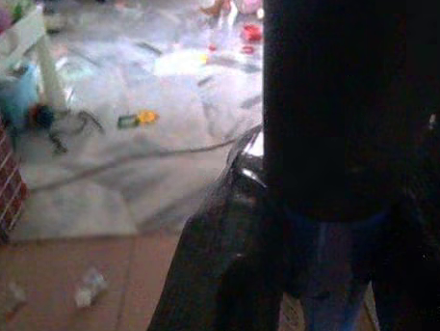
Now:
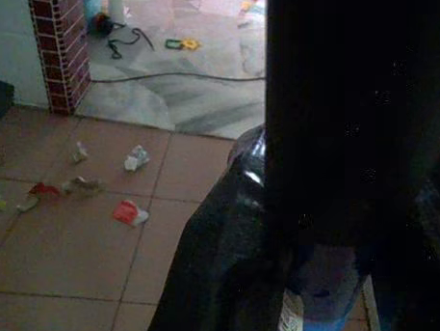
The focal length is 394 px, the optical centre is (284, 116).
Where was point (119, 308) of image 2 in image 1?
out of view
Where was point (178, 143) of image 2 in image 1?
[143, 250]
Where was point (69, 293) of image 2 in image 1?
out of view
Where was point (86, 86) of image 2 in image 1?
[21, 200]
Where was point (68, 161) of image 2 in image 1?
[0, 315]
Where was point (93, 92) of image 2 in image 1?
[32, 205]
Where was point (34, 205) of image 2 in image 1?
out of view
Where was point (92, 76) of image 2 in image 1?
[30, 186]
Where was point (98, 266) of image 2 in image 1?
out of view
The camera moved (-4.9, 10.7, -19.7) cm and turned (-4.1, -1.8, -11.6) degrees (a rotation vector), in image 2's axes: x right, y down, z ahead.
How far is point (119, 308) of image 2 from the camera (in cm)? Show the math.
In image 1: out of view, so can't triangulate
Depth ≈ 81.8 cm
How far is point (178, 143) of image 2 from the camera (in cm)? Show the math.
In image 1: (143, 250)
Lens distortion: small
Corrected for the turn = (143, 250) rotated by (4.1, 1.8, 11.6) degrees = (139, 189)
Disparity in y = 189 - 143 = 46 px
Pixels from centre = 189 - 116 = 73 px
Depth = (focal length × move down - pixels from centre × move ahead) / disparity = (394 × 10.7 - 73 × (-19.7)) / 46 = (4215.8 - (-1438.1)) / 46 = 5653.9 / 46 = 122.9 cm
